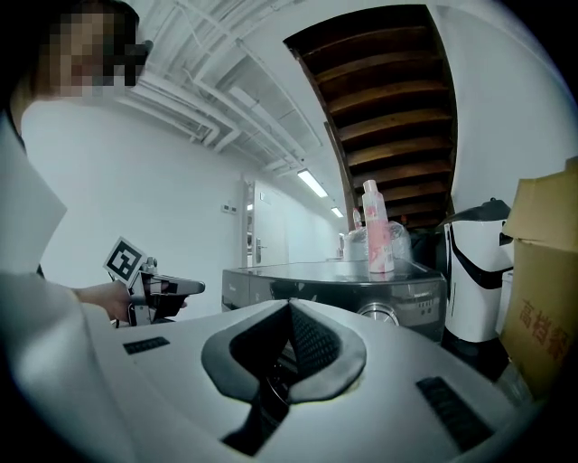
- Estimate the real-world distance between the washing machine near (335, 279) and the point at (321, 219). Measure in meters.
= 4.239
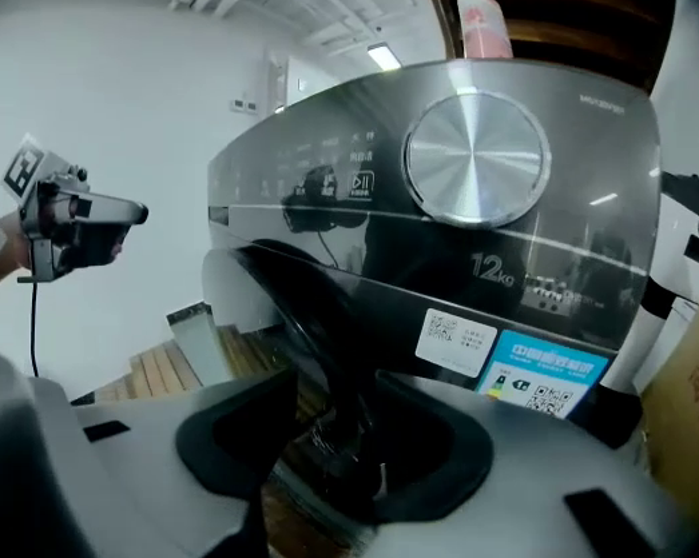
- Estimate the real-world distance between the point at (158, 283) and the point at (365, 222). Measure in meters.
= 1.498
